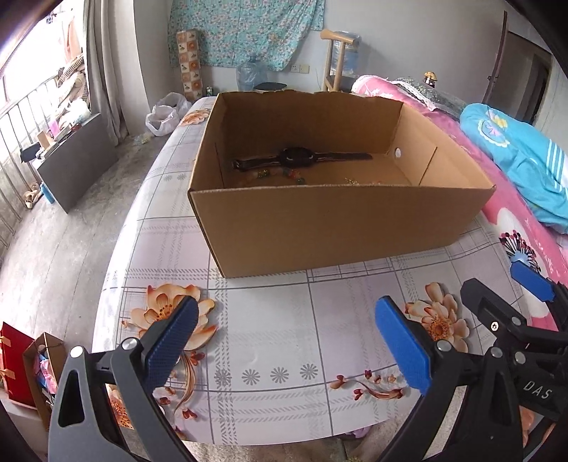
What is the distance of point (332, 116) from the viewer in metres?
0.29

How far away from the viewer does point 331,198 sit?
13.3 cm

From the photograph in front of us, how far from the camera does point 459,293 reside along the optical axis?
0.657ft

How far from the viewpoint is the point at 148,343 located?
0.212 ft

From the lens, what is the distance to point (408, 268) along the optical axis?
22.1cm

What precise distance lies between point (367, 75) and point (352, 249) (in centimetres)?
91.4

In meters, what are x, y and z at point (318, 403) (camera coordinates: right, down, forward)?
(0.029, 0.136, 0.143)

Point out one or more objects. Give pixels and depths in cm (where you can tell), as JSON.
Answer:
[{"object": "dark wristwatch", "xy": [296, 157], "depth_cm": 30.5}, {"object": "flowered tabletop", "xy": [269, 320], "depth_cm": 18.7}, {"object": "cardboard box", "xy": [333, 227], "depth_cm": 16.0}, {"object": "fine chain", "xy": [351, 181]}]

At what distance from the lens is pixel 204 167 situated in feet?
0.50

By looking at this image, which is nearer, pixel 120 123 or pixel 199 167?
pixel 199 167

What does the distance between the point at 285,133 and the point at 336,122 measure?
0.270 ft

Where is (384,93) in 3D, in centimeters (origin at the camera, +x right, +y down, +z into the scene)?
(34.9, -50.8, 57.7)

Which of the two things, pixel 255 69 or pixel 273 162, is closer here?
pixel 273 162

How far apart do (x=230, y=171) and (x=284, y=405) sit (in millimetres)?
290

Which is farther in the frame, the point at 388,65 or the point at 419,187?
the point at 388,65

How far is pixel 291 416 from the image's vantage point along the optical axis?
0.14 metres

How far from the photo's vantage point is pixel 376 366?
0.527 feet

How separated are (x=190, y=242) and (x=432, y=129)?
35.6 centimetres
